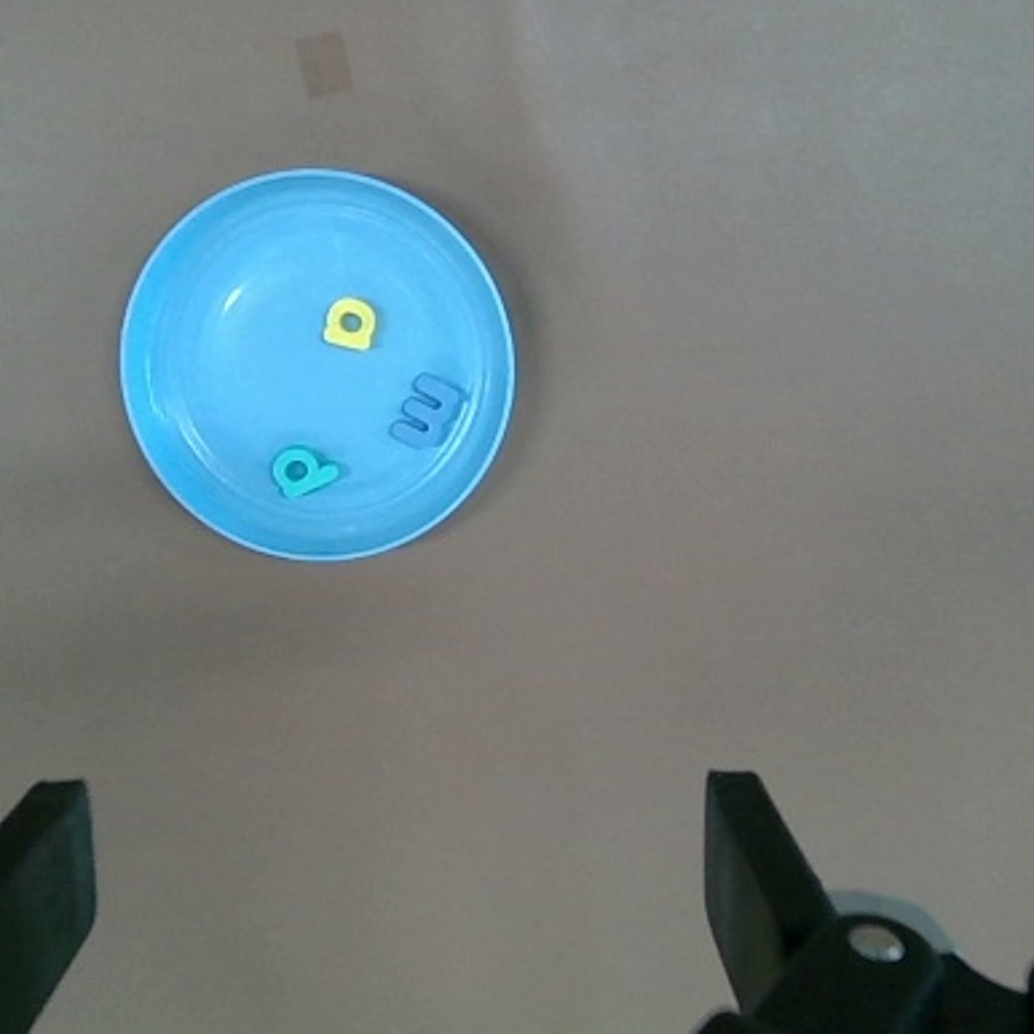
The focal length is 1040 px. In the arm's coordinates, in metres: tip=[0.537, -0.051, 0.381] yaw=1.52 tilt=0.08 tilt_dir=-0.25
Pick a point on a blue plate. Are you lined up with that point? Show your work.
Blue plate: pixel (314, 336)
Going straight down, the gripper lands at: (461, 402)
Offset right in the image ≈ -0.076 m
Offset up in the image ≈ 0.035 m
Image right, in the arm's axes = (cos(yaw), sin(yaw)) = (cos(1.52), sin(1.52)) = (0.051, 0.999)
Image up, in the arm's axes = (-sin(yaw), cos(yaw)) = (-0.999, 0.051)
Move = offset right · image right + offset up · image up = -0.076 · (0.051, 0.999) + 0.035 · (-0.999, 0.051) = (-0.039, -0.074) m
Target = tip + move = (0.537, -0.051) + (-0.039, -0.074) = (0.498, -0.125) m
Length of the move = √((-0.039)² + (-0.074)²) = 0.084 m
Lined up (within 0.02 m)? 0.084 ≥ 0.02, so no
